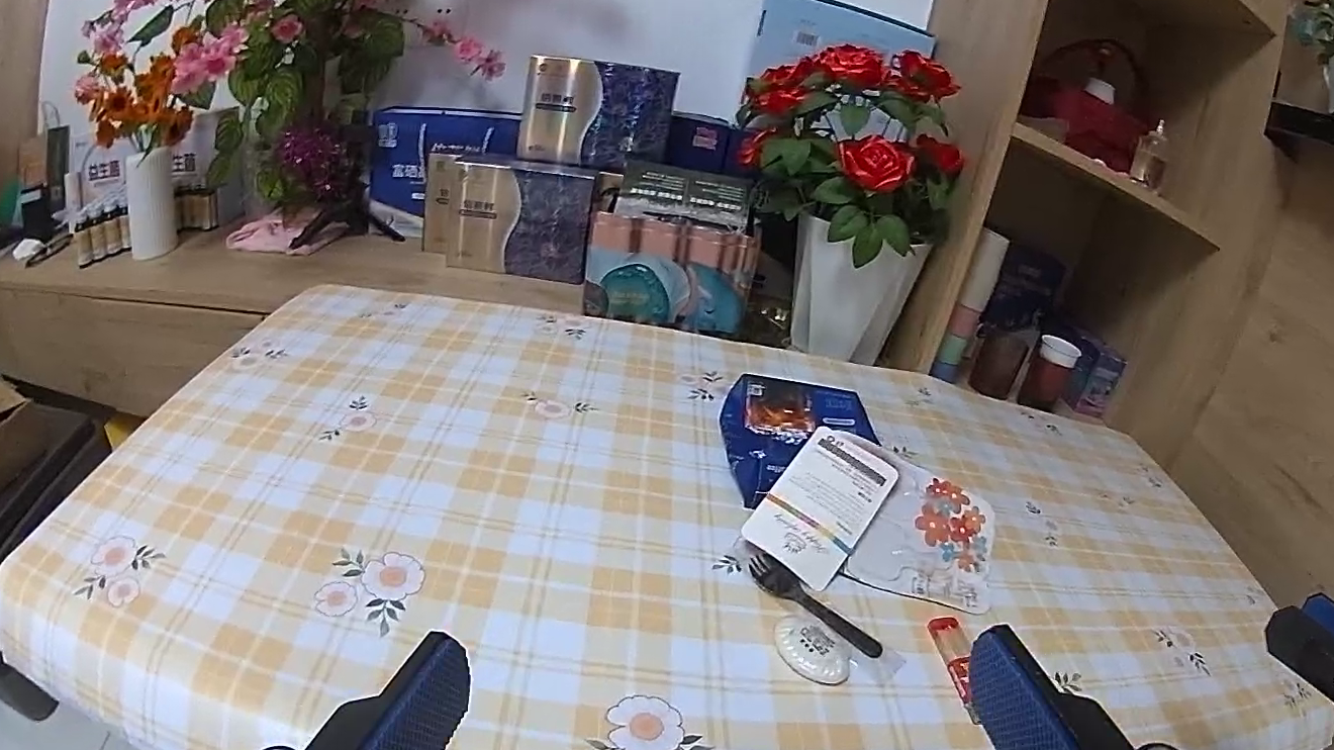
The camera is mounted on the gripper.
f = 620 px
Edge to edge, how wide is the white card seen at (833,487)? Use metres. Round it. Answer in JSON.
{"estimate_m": 0.07}
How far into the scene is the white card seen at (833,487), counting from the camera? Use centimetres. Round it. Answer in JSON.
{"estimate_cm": 43}
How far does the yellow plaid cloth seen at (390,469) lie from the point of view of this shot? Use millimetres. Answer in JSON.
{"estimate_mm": 405}
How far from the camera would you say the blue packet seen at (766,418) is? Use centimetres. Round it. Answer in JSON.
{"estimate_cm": 54}
